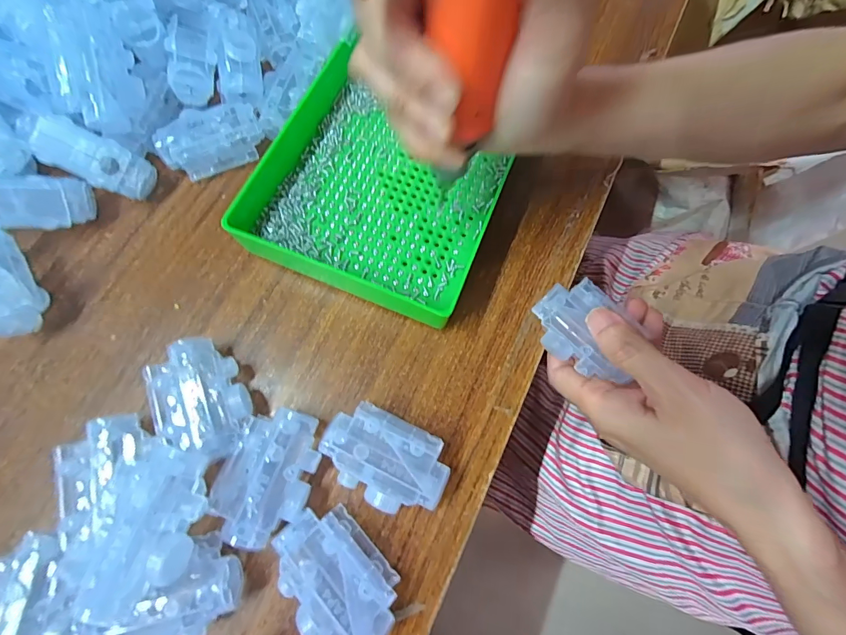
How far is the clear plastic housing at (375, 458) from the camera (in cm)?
22.3
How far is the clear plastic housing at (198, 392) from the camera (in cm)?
22.7
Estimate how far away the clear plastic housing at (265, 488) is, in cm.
21.9
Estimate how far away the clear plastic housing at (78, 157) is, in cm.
25.5
